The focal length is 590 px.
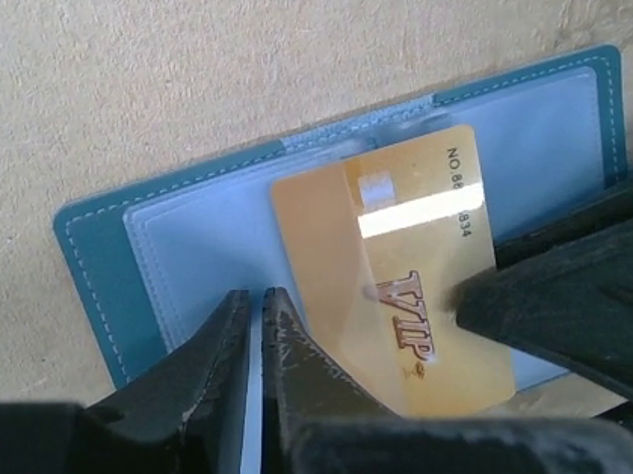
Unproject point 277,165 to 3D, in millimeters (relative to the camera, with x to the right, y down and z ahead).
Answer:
(-10, -18, 144)

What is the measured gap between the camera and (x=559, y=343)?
15.1 cm

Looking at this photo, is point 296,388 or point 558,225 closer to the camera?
point 296,388

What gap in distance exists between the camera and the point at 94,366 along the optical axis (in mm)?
150

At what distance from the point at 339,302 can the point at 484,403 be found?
57 mm

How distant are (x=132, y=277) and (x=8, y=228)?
31mm

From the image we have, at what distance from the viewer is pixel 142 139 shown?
0.14 meters

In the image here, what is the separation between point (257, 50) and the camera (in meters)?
0.14

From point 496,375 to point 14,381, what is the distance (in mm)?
132

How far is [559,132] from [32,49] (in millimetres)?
138

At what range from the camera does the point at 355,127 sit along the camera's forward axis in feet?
0.49

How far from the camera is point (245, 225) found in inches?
5.79

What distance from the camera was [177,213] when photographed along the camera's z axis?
0.14 m

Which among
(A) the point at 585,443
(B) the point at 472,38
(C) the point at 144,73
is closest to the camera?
(A) the point at 585,443

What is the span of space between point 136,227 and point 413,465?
116mm

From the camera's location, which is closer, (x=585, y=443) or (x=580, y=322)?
(x=585, y=443)

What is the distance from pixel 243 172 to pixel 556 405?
0.14 m

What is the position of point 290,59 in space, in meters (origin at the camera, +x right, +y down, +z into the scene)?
(-0.006, -0.044, 0.142)

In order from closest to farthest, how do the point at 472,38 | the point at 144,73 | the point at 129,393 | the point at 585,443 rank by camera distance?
the point at 585,443 → the point at 129,393 → the point at 144,73 → the point at 472,38

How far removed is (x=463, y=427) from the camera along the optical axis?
0.111 feet

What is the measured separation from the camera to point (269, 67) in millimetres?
141

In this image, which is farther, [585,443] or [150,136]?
[150,136]

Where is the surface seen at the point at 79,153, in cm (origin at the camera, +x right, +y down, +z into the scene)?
(-5.5, -1.9, 13.2)
